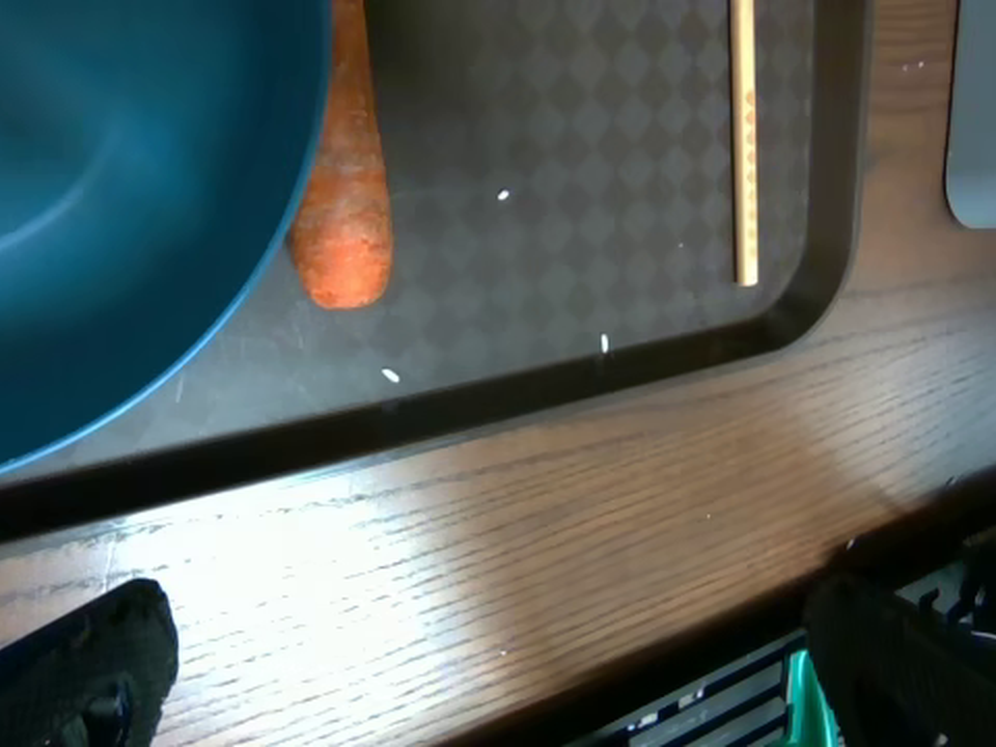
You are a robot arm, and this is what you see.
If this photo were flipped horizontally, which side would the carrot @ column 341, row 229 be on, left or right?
right
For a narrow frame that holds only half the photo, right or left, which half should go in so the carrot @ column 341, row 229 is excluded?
right
